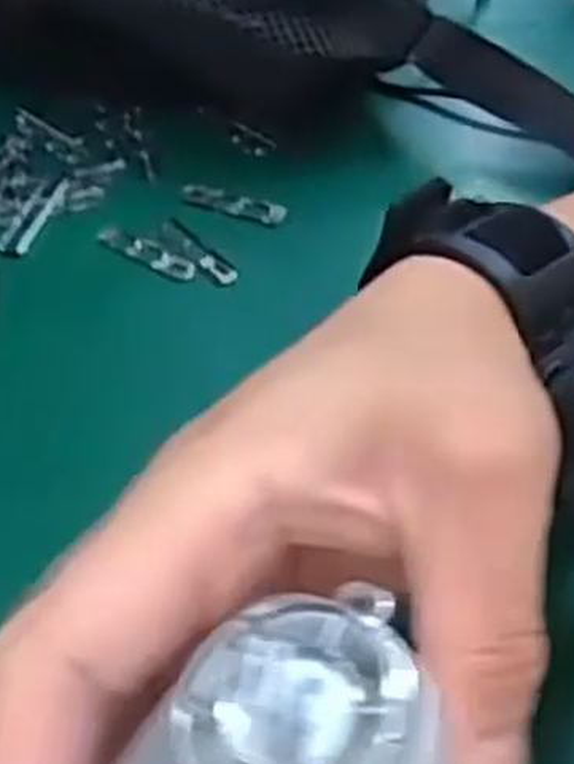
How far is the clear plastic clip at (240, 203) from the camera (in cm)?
41.5
